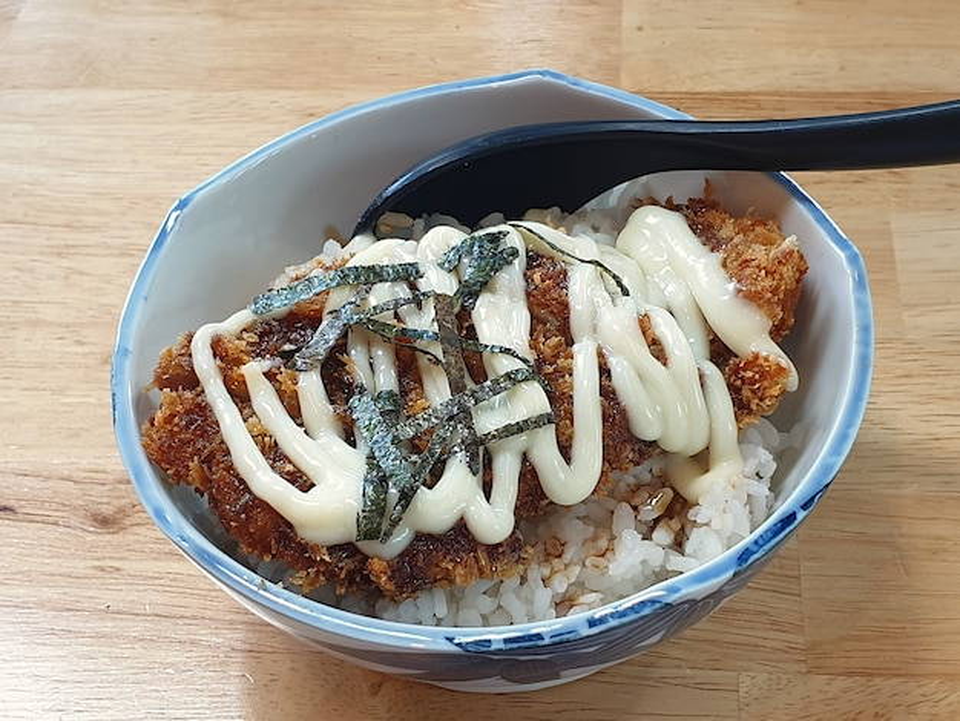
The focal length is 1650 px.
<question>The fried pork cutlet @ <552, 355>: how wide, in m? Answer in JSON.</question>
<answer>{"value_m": 0.069}</answer>
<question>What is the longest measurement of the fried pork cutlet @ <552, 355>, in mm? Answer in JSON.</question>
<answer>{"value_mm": 135}</answer>
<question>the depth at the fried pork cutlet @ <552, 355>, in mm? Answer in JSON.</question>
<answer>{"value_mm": 352}</answer>
